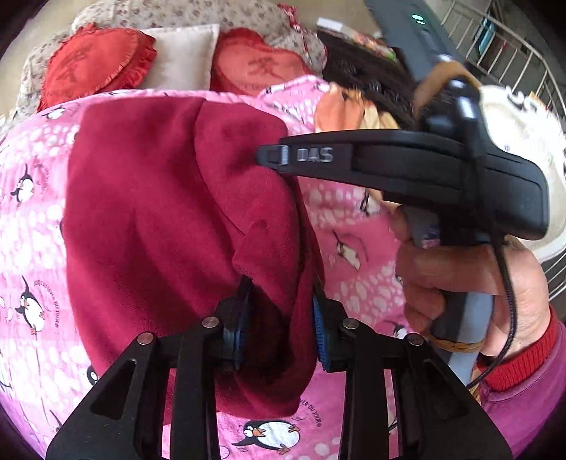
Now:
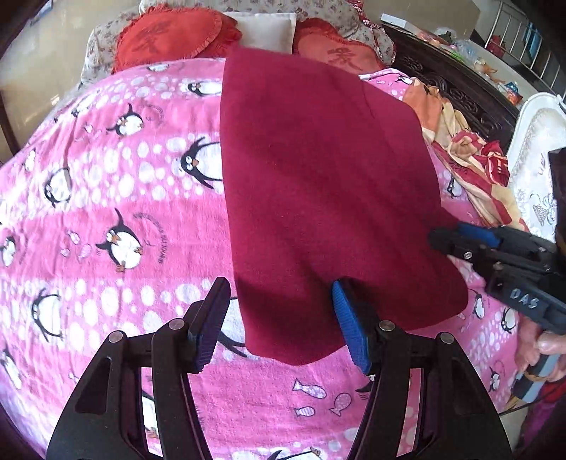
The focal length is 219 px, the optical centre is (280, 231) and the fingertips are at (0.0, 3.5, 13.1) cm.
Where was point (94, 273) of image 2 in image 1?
[18, 334]
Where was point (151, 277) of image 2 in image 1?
[53, 339]
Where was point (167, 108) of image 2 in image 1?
[52, 168]
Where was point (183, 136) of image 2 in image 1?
[58, 203]
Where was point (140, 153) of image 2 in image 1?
[31, 222]
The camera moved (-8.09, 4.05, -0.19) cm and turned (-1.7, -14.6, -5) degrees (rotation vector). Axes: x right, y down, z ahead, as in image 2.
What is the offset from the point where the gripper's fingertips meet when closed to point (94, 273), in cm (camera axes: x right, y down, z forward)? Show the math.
In image 1: (18, 334)
Lens distortion: too large to triangulate
Depth ≈ 13.3 cm
Right of the camera ≈ -15.7 cm
Down from the camera ≈ 3.6 cm
Offset = (right, down, depth) - fingertips = (-15.7, 3.6, 13.3) - (0.0, 3.5, 13.1) = (-15.7, 0.1, 0.2) cm
Between the fingers? no
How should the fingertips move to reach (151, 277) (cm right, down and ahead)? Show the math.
In image 1: (53, 339)
Lens distortion: too large to triangulate
Depth ≈ 14.4 cm
Right of the camera ≈ -9.8 cm
Down from the camera ≈ 3.5 cm
Offset = (right, down, depth) - fingertips = (-9.8, 3.5, 14.4) - (0.0, 3.5, 13.1) = (-9.8, 0.0, 1.3) cm
Between the fingers? no
